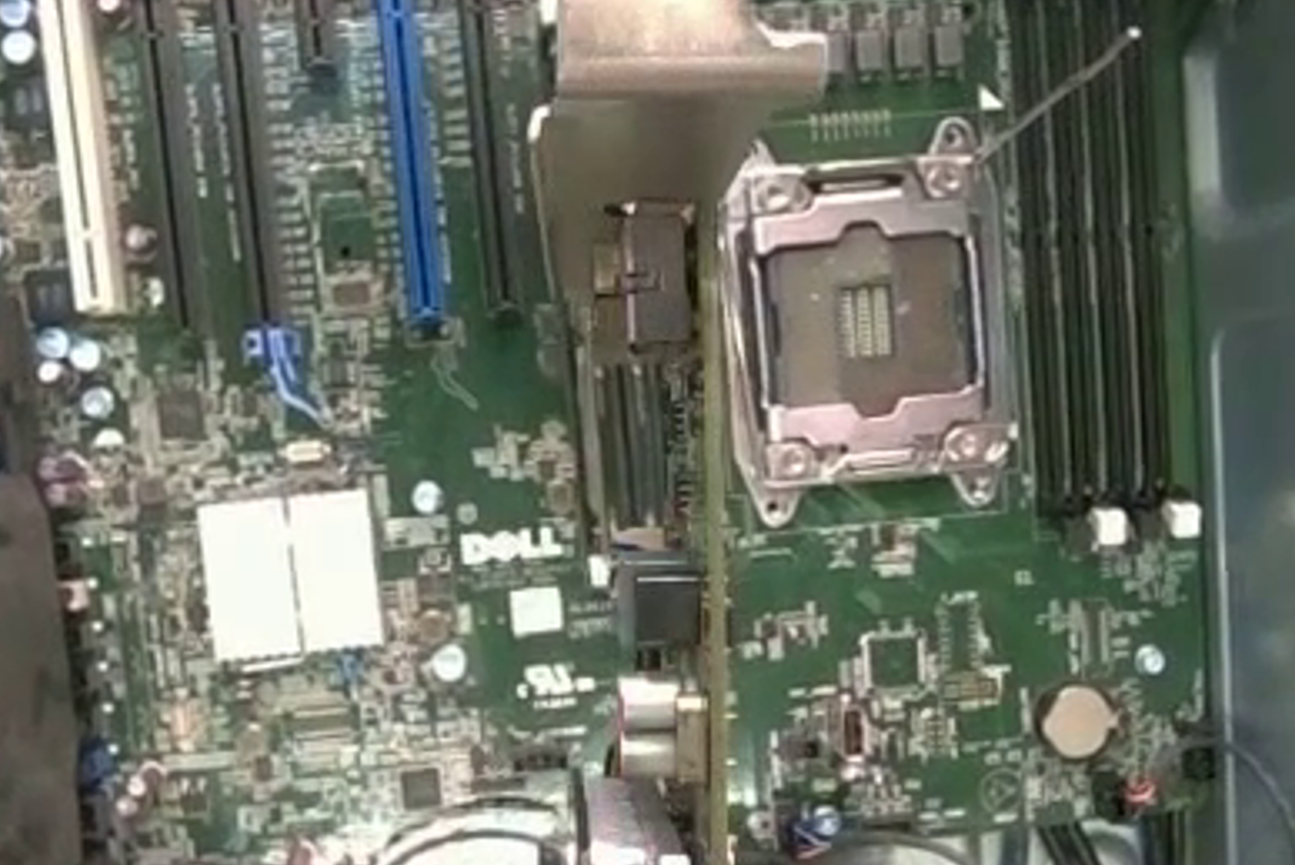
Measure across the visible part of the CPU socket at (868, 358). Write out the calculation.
True span ~ 8.4 cm
Opposite edges: (851, 160), (879, 479)
Span in pixels = sqrt((879 - 851)**2 + (479 - 160)**2) = 320 px
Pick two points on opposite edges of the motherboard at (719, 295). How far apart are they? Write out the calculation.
True span ~ 30.4 cm
Opposite edges: (35, 340), (1184, 266)
Span in pixels = sqrt((1184 - 35)**2 + (340 - 266)**2) = 1151 px
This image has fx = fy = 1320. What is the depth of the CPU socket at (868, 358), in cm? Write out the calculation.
Depth = focal length * true span / span in pixels = 1320 * 8.4 / 320 = 34.6 cm
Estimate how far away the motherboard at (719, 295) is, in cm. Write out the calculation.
Depth = focal length * true span / span in pixels = 1320 * 30.4 / 1151 = 34.9 cm
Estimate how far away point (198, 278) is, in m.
0.338
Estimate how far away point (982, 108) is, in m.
0.347
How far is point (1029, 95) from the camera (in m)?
0.347
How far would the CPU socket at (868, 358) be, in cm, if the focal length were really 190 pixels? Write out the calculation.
Depth = focal length * true span / span in pixels = 190 * 8.4 / 320 = 5.0 cm
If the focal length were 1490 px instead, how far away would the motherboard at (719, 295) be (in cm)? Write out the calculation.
Depth = focal length * true span / span in pixels = 1490 * 30.4 / 1151 = 39.4 cm
